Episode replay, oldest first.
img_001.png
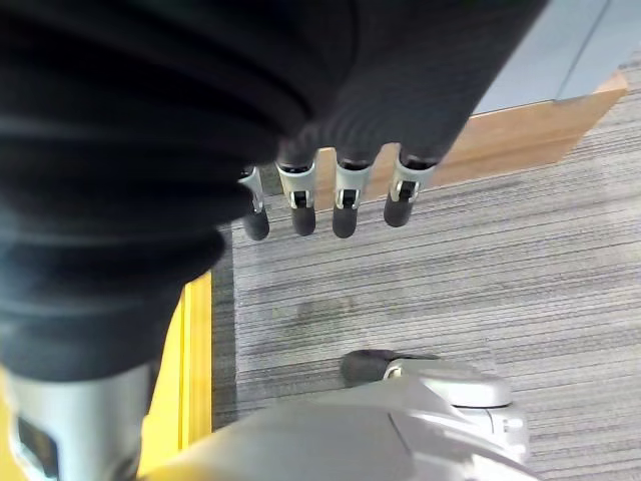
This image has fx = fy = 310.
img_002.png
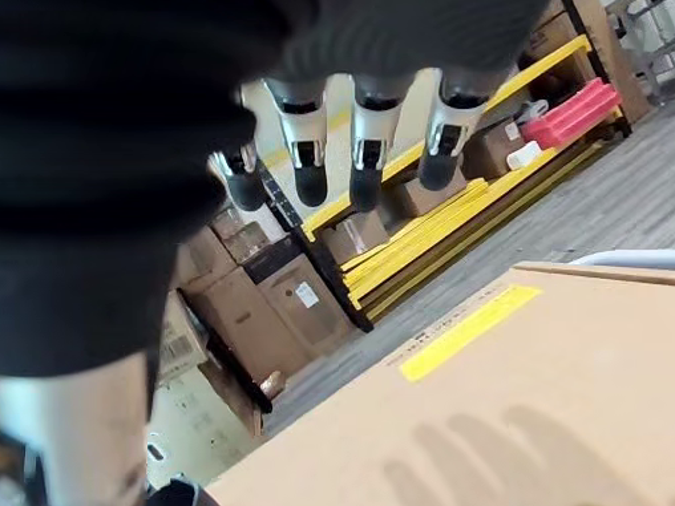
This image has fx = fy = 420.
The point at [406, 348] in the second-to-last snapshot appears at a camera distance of 21 in.
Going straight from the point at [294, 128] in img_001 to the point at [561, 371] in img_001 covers 24 in.
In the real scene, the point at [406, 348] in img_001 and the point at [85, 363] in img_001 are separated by 22 in, point to point.
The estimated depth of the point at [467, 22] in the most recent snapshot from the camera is 3 in.
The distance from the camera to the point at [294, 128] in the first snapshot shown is 3 in.
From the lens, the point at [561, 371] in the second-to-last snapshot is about 19 in away.
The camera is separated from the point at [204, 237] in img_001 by 3 in.
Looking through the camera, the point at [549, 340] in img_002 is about 11 in away.
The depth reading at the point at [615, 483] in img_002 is 7 in.
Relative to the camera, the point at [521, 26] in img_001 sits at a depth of 3 in.
